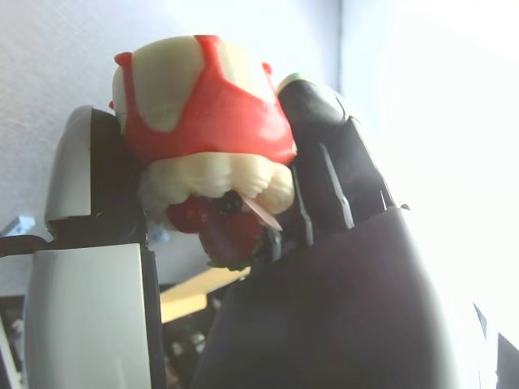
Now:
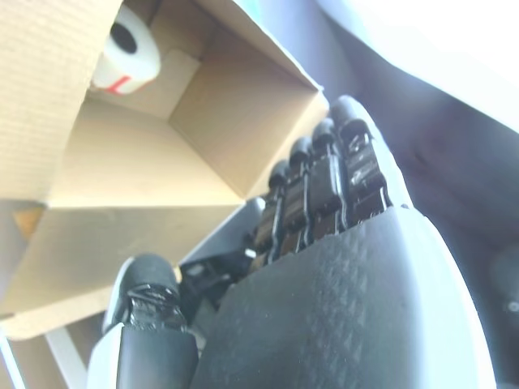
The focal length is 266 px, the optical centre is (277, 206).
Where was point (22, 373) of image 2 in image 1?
out of view
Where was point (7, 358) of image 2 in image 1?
out of view
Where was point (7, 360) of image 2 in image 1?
out of view
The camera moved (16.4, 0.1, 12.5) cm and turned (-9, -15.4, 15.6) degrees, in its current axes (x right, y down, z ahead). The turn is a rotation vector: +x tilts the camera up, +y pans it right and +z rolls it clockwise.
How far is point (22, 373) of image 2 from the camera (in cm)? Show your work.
Same point in image 1: out of view, so can't triangulate
Estimated depth ≈ 49.3 cm
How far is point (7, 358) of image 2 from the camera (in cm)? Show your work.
Same point in image 1: out of view, so can't triangulate
Estimated depth ≈ 49.7 cm
